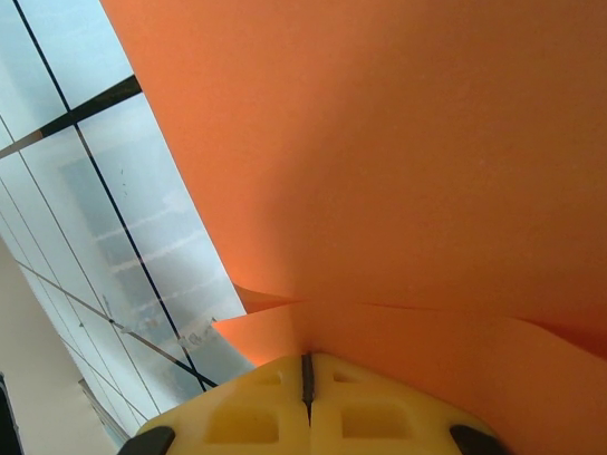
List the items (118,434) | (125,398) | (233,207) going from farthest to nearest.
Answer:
(118,434)
(125,398)
(233,207)

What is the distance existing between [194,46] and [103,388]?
441 millimetres

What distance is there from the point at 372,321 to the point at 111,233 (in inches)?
4.74

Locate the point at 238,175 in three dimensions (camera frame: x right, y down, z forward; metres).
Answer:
(-0.012, -0.010, 0.083)

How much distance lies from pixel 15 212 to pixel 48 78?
220 mm

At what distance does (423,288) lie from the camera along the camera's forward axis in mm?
63

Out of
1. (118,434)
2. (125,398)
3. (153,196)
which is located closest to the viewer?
(153,196)

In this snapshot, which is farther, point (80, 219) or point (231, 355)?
point (80, 219)

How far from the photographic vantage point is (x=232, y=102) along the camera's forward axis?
0.240ft

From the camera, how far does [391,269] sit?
66 mm

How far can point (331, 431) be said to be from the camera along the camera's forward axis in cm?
6.3

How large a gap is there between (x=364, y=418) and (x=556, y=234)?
43 mm

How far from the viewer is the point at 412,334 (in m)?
0.069

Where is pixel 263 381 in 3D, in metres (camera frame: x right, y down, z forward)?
(-0.007, 0.027, 0.078)

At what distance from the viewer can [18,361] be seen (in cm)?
57.0

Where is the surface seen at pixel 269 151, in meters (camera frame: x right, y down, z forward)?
(-0.006, -0.013, 0.073)

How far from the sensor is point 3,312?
1.813 feet

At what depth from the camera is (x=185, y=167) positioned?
3.75 inches

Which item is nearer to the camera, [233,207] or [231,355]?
[233,207]

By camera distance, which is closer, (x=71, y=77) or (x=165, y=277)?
(x=71, y=77)

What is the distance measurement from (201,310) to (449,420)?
8.4 centimetres

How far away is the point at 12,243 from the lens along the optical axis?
414 millimetres

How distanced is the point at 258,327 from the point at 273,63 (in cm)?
5.7
